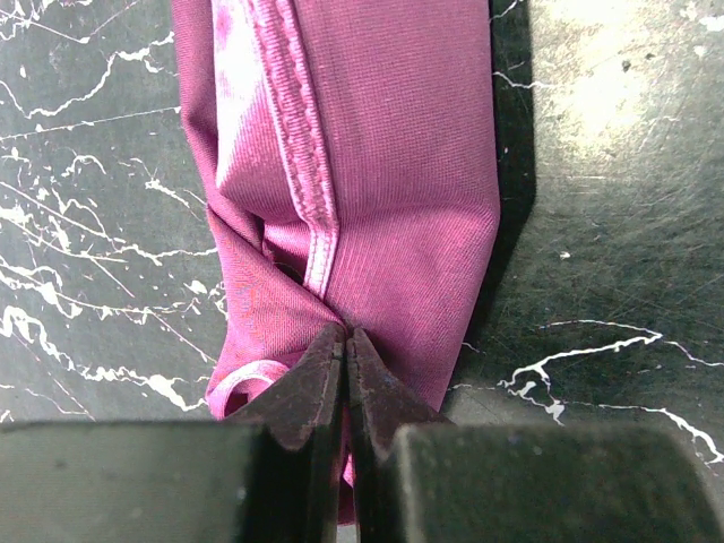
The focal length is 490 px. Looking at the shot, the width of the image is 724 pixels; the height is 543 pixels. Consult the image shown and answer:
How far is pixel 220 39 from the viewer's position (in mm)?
123

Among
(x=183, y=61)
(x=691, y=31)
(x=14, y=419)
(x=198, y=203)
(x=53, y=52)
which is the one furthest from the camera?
(x=14, y=419)

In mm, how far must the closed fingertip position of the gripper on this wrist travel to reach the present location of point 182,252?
89

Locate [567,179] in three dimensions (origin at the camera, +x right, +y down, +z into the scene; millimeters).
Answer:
(46, -21, 111)

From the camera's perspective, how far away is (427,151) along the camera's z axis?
0.113 meters

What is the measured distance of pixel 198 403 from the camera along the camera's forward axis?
8.75 inches

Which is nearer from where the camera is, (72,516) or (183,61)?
(72,516)

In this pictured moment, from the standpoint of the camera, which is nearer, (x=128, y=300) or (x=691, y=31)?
(x=691, y=31)

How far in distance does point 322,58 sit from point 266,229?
0.056m

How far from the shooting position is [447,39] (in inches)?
4.25

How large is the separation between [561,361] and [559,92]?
64 mm

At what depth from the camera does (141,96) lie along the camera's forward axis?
0.188 metres

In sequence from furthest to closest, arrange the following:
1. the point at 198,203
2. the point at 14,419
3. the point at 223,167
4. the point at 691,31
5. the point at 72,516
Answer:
the point at 14,419 → the point at 198,203 → the point at 223,167 → the point at 691,31 → the point at 72,516

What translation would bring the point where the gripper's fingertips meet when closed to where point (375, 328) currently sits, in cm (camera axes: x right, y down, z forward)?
(0.9, -0.4, -2.0)

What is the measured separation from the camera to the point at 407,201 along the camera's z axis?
11.8cm

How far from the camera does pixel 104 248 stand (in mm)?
233

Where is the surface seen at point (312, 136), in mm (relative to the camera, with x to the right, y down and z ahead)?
(-11, -29, 107)

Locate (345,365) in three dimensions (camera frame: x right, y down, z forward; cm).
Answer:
(-0.4, 2.4, 12.4)

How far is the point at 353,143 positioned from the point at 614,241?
0.204ft

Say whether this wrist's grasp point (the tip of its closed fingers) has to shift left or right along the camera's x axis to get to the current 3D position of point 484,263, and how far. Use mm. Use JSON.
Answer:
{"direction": "right", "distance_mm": 36}

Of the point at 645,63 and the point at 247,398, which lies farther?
the point at 247,398

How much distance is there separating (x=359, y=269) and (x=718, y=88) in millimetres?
83

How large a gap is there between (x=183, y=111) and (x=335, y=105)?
7.0 cm

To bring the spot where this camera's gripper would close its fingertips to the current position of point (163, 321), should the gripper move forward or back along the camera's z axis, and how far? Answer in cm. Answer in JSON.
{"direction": "forward", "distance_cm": 7.1}

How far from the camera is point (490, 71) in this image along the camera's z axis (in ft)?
0.367

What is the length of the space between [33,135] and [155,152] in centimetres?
10.3

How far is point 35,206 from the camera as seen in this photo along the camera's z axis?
0.264m
